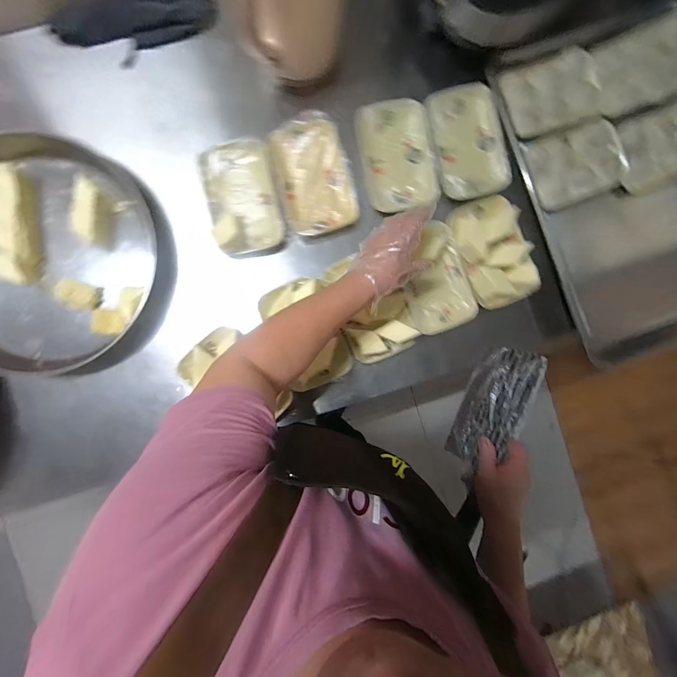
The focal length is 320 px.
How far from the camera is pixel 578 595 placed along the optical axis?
1.26 metres

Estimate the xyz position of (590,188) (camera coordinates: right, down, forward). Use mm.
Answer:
(467, -278, 587)

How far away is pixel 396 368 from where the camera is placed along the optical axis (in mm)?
601

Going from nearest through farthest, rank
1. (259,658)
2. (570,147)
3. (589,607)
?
(259,658)
(570,147)
(589,607)

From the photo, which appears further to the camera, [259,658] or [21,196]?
[21,196]

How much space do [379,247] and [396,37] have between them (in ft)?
1.64

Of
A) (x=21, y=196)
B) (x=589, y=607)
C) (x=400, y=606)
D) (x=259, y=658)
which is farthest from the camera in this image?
(x=589, y=607)

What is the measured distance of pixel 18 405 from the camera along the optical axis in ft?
1.89

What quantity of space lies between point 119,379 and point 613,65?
3.483 ft

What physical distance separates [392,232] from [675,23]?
67.2cm

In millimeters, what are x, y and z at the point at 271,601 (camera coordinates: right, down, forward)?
(-38, 150, 181)

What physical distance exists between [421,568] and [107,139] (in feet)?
2.63

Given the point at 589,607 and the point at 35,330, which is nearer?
the point at 35,330

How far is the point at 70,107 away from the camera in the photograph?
0.57 metres

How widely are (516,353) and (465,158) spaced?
0.38 m

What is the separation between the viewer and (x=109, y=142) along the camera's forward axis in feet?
1.91

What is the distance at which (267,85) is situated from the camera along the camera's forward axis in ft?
1.85

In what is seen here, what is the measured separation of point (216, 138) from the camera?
0.59 metres

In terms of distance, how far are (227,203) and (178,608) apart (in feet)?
1.86

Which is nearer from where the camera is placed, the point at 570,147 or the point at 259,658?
the point at 259,658

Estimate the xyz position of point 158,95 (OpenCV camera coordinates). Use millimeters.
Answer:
(-325, -440, 573)

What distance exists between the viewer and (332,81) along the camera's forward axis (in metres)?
0.61

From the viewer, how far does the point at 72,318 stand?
0.57 meters
